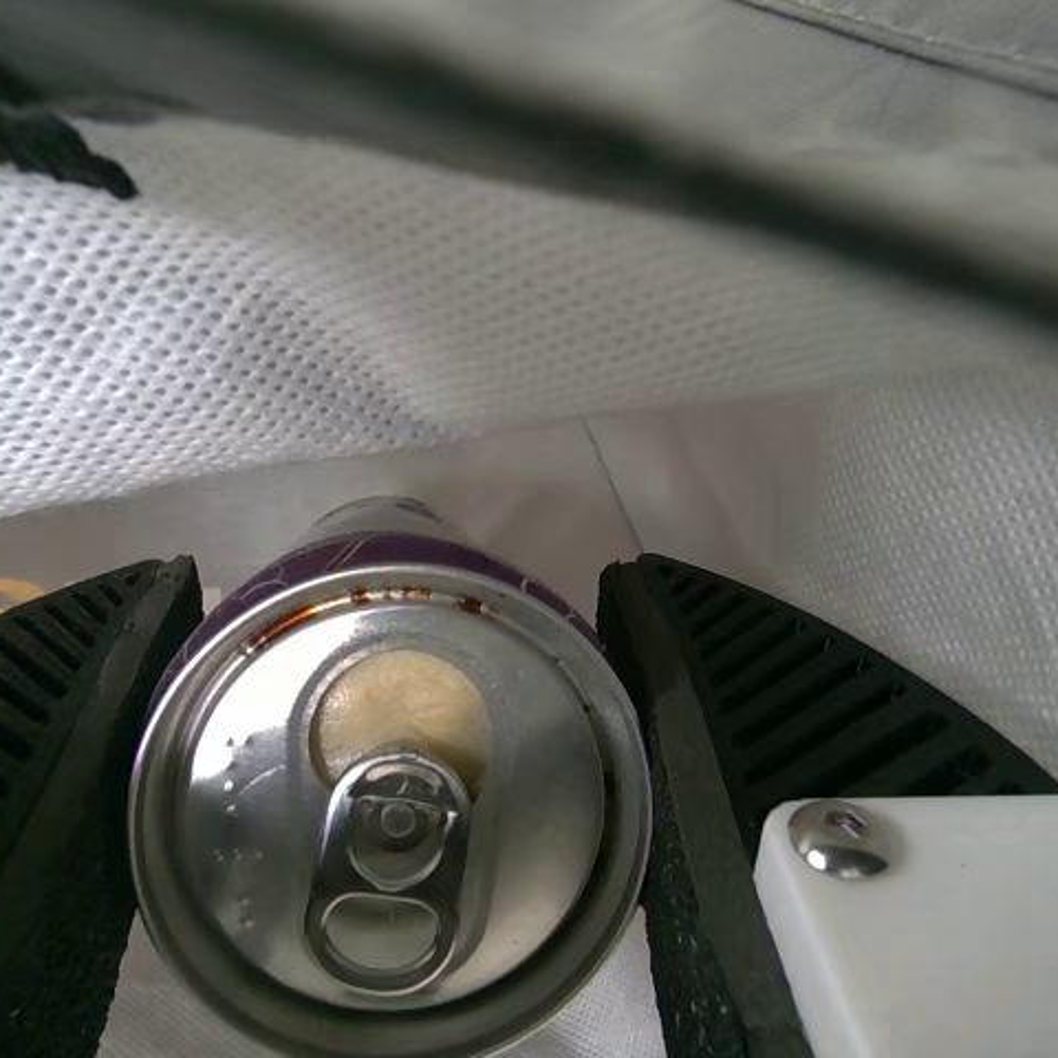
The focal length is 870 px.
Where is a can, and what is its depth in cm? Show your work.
Location: (391, 783)
Edges: (173, 661), (609, 949)
Apparent span = sqrt((609 - 173)**2 + (949 - 661)**2) = 523 px
Real span ~ 5.6 cm
Distance = focal length * real span / apparent span = 870 * 5.6 / 523 = 9.3 cm
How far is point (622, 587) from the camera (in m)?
0.111
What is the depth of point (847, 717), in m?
0.083
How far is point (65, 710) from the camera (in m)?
0.087
